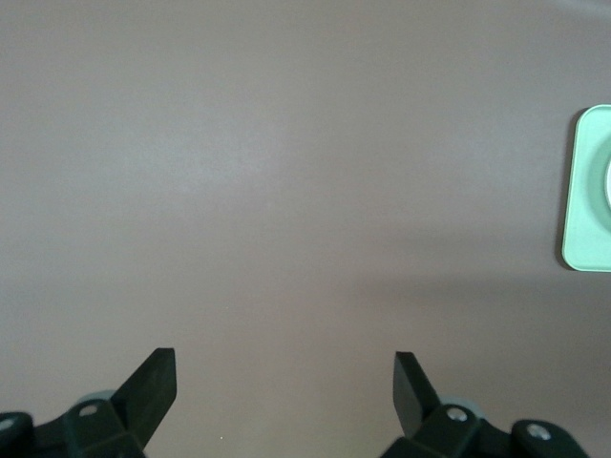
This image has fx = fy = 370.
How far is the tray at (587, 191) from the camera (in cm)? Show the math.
Real size ~ 26.0 cm
Opposite edges: (586, 110), (586, 271)
Size in pixels = 271 - 110 = 161 px
Distance = focal length * real size / size in pixels = 370 * 26.0 / 161 = 59.8 cm
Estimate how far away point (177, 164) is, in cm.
62.3
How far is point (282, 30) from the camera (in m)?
0.59
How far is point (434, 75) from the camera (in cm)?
59.3
